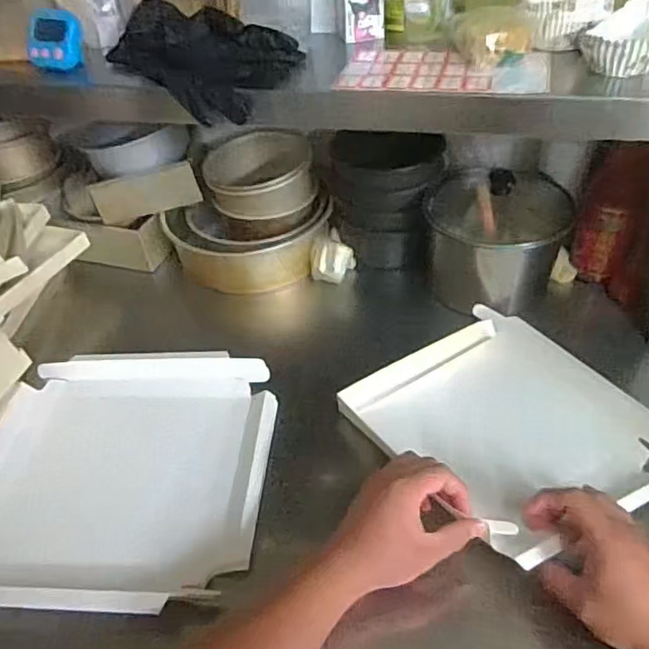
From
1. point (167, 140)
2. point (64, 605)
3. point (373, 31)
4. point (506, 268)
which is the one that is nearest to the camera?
point (64, 605)

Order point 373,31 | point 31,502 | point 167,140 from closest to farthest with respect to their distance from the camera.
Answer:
1. point 31,502
2. point 373,31
3. point 167,140

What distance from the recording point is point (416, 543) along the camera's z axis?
48.7cm

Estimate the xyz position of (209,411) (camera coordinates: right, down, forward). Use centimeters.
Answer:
(-13.8, 10.7, 70.7)

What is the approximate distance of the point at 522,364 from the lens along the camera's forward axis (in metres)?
0.715

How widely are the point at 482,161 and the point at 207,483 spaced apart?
586 millimetres

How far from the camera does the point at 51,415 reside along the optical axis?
0.703 m

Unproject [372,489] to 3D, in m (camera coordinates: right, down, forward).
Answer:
(0.041, 0.144, 0.502)

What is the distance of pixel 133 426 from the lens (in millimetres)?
698

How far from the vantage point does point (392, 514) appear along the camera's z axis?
19.23 inches

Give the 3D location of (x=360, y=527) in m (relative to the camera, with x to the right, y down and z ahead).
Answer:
(0.030, 0.172, 0.488)

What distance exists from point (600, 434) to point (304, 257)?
46.0 centimetres

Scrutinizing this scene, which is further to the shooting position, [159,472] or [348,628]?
[159,472]

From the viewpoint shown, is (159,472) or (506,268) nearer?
(159,472)

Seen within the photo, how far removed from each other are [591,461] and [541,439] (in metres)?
0.054

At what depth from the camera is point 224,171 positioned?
0.892 metres

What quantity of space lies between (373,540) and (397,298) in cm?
49.1

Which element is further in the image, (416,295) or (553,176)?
(416,295)

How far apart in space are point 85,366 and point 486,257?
0.551 metres

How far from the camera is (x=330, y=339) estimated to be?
3.070ft

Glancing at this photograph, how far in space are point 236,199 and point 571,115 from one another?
0.477m

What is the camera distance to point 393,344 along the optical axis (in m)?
0.934

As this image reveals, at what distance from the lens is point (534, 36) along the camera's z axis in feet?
2.021
